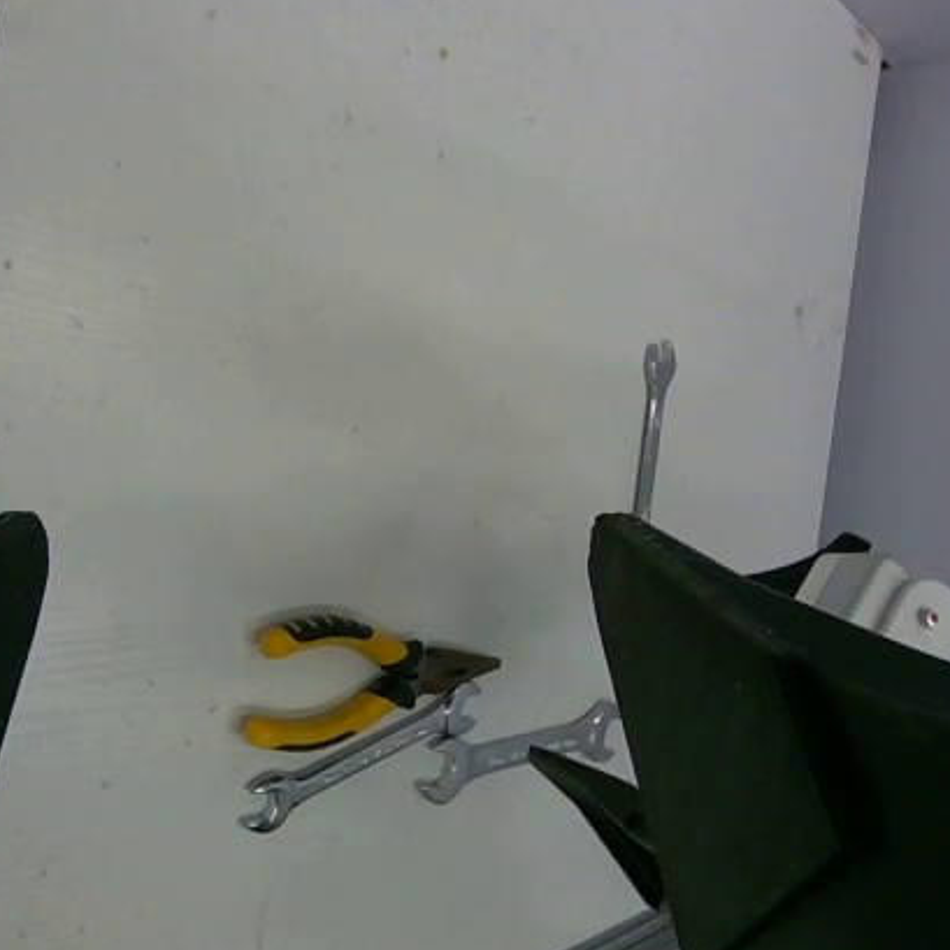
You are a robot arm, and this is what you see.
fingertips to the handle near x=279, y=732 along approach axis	6.3 centimetres
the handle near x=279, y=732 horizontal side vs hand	left
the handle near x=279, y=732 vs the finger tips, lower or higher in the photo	lower
